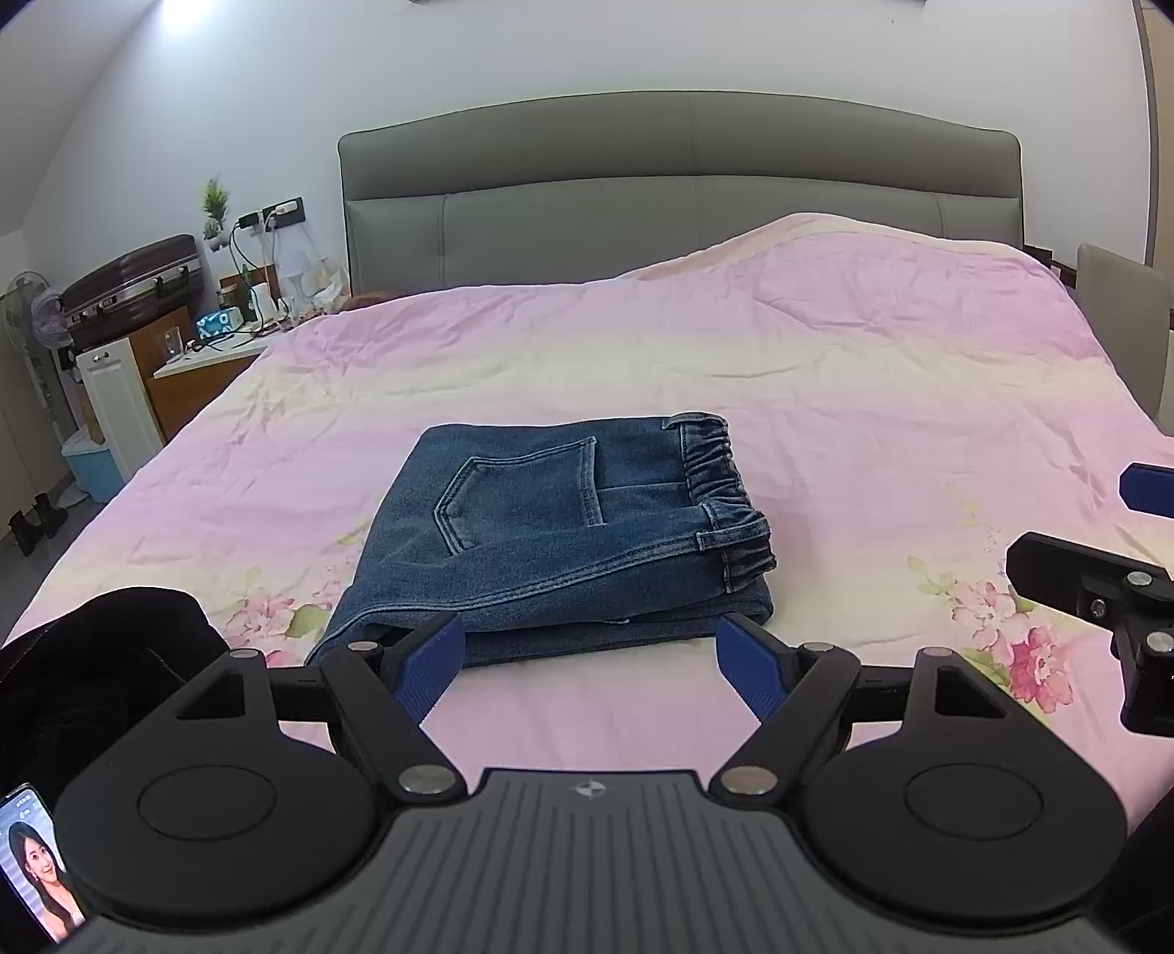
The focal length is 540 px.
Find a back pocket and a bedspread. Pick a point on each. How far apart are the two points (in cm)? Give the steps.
Back pocket: pixel (544, 492), depth ≈ 51.4 cm
Bedspread: pixel (919, 398), depth ≈ 66.7 cm
Gap across the image ≈ 52.4 cm
Depth gap = 66.7 - 51.4 = 15.3 cm
Straight-line distance = √(gap across the image² + depth gap²) = √(52.4² + 15.3²) = 54.6 cm
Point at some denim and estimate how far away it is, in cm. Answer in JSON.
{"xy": [588, 534], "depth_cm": 43.2}
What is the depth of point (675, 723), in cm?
35.2
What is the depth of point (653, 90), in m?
1.231
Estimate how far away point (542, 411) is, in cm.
71.4
